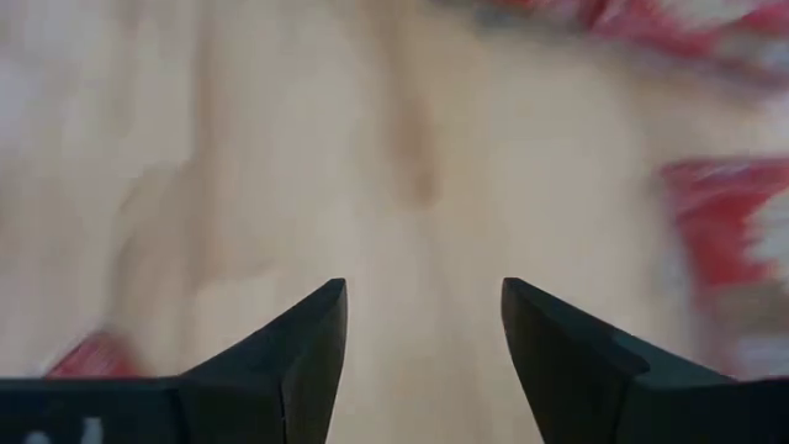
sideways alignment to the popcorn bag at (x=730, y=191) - right by 5.7in
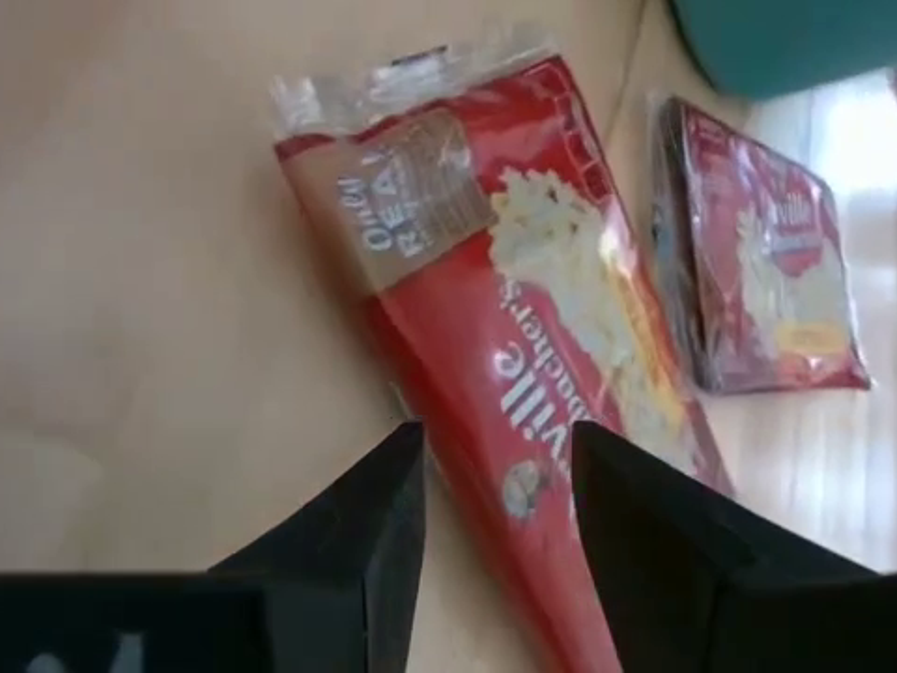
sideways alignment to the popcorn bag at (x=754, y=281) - right by 4.1in
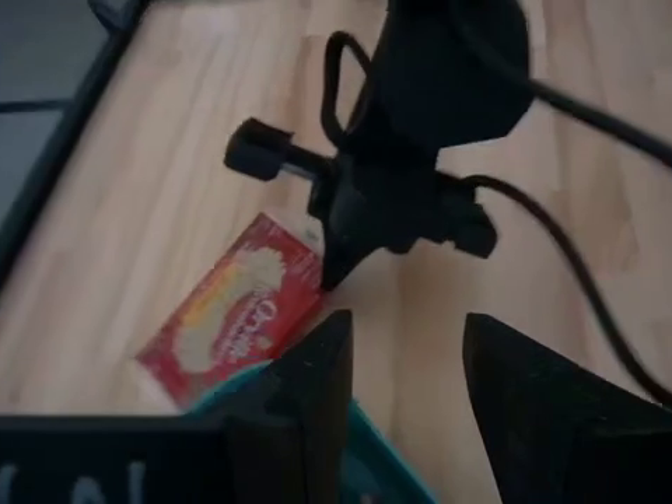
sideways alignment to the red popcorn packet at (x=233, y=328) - left by 4.7in
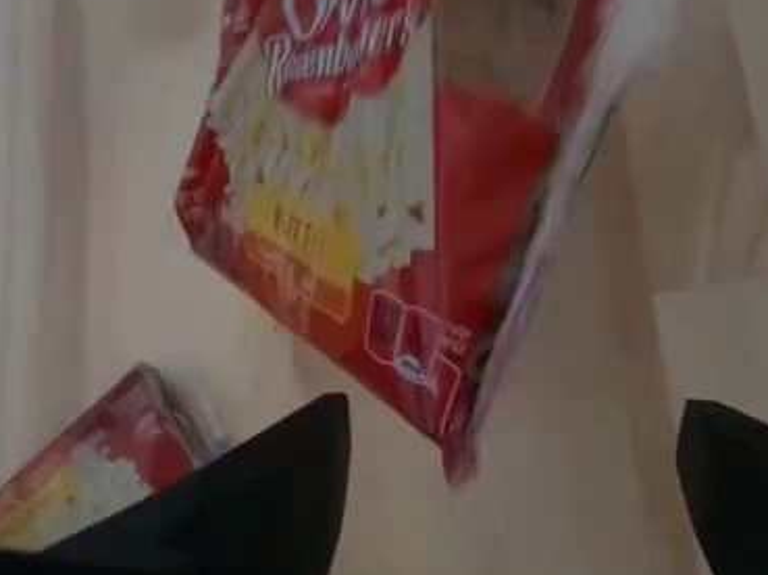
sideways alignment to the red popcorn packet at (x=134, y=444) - left by 5.6in
